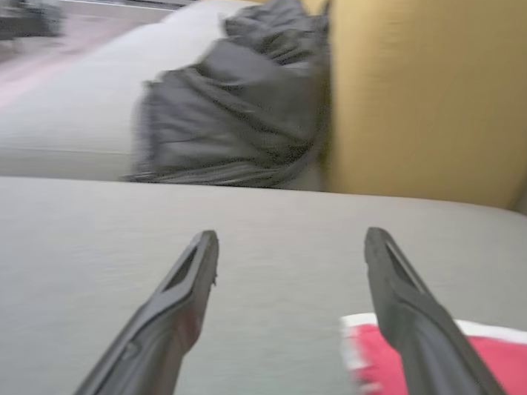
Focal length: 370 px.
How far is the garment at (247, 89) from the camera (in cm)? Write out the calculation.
Real size ≈ 28.1 cm
Edges: (148, 86), (328, 93)
Apparent size = √((328 - 148)² + (93 - 86)²) = 180 px
Depth = focal length × real size / apparent size = 370 × 28.1 / 180 = 57.8 cm
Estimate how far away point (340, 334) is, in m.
0.252
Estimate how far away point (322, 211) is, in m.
0.389
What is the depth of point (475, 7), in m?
0.435
